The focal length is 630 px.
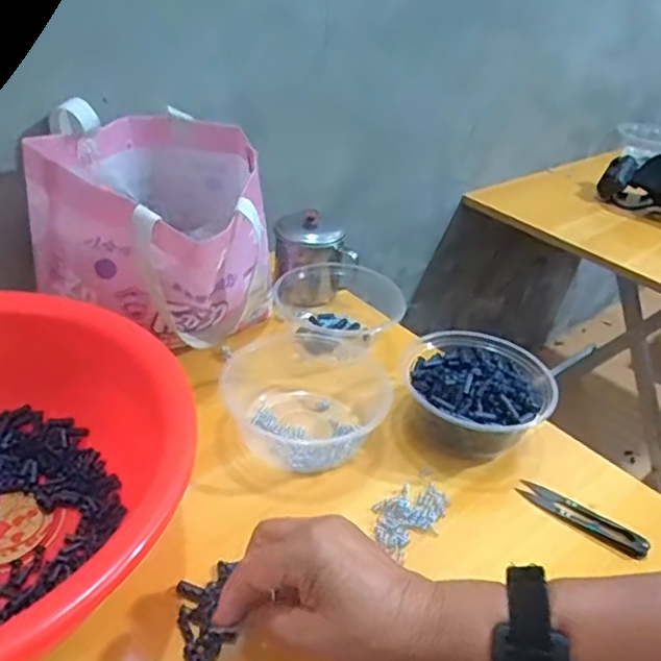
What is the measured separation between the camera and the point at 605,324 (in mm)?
1598

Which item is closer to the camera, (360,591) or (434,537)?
(360,591)

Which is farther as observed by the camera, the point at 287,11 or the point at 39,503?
the point at 287,11

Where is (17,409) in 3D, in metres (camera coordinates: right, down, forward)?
(-0.256, 0.064, 0.511)

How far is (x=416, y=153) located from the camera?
87.9 cm

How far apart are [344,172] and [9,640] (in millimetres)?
625

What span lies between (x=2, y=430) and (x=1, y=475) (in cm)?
4.2

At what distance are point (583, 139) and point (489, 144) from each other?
0.250 meters

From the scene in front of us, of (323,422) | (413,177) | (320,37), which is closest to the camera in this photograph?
(323,422)

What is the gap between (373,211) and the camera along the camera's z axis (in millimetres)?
849

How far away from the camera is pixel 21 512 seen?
0.453 m

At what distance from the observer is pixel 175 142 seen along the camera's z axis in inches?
24.80

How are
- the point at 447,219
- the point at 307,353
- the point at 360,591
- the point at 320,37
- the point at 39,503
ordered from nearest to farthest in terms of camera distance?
the point at 360,591 < the point at 39,503 < the point at 307,353 < the point at 320,37 < the point at 447,219

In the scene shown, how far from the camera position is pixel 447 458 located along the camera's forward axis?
1.768ft

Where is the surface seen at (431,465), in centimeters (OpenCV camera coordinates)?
(8.6, 11.6, 53.8)

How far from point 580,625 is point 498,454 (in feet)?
0.811

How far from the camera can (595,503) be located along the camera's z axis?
1.658ft

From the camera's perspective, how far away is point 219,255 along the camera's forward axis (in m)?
0.527

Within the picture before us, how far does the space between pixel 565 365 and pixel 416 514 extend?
3.083ft

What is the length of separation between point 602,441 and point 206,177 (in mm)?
1073

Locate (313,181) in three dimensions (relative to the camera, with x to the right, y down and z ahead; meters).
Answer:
(-0.021, -0.182, 0.767)

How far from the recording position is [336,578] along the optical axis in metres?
0.332

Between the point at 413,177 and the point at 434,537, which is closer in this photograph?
the point at 434,537
